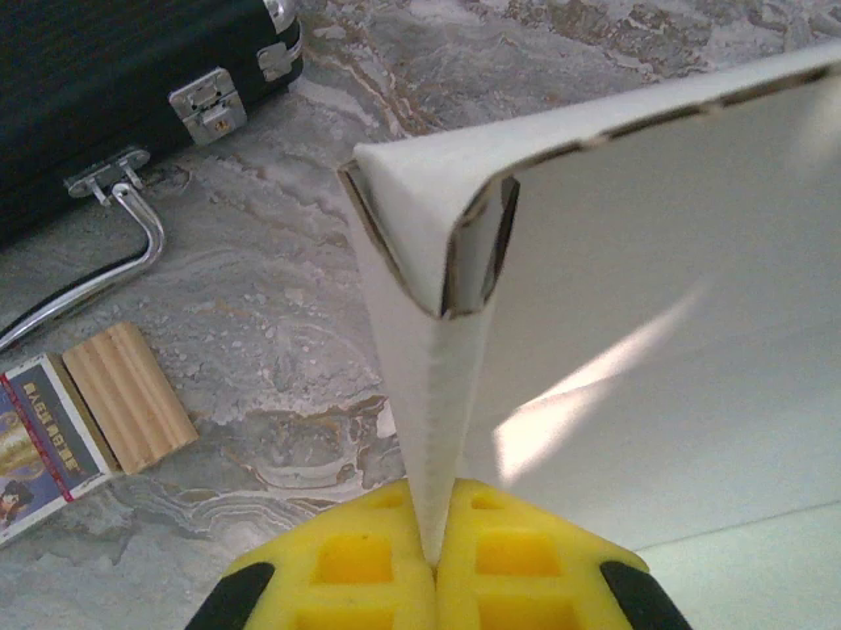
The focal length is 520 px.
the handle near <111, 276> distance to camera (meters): 0.23
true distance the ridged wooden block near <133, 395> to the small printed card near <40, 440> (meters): 0.04
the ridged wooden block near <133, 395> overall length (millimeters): 59
